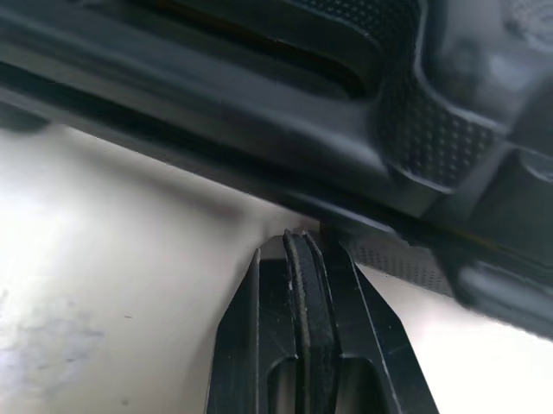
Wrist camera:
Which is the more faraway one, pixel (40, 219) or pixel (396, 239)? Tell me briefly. Pixel (40, 219) is farther.
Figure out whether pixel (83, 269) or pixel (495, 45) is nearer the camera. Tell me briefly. Pixel (495, 45) sits closer.
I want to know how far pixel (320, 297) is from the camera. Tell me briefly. Roughly 6.5 centimeters.
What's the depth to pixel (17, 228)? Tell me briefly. About 8.5 centimeters from the camera.
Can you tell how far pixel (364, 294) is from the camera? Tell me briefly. 6.5 centimeters.
